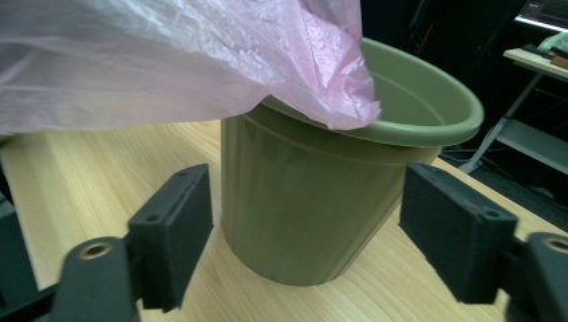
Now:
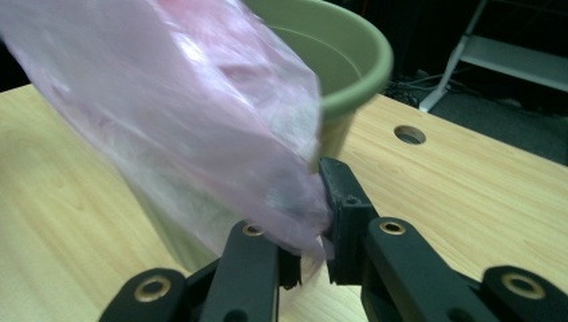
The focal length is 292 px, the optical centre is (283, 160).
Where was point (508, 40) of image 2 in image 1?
[548, 131]
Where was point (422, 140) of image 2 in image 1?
hidden
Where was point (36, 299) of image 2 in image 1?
hidden
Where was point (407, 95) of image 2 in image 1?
hidden
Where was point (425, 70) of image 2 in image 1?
hidden
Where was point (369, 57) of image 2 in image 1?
[456, 108]
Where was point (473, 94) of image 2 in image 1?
[504, 176]
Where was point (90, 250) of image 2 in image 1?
hidden
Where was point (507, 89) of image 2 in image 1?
[540, 178]
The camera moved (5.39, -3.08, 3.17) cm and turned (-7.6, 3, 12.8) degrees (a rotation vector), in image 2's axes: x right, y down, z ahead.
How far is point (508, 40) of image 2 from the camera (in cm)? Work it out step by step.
Same point in image 1: (548, 131)
Lens distortion: small
Without the rotation = (548, 131) rotated by (7.6, -3, -12.8) degrees = (513, 37)
Shift in x = 513 − 508 = 5 px, too small to triangulate
Depth by eye ≈ 160.8 cm
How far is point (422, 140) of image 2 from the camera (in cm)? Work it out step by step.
Same point in image 1: hidden, so can't triangulate
Depth by eye ≈ 44.7 cm
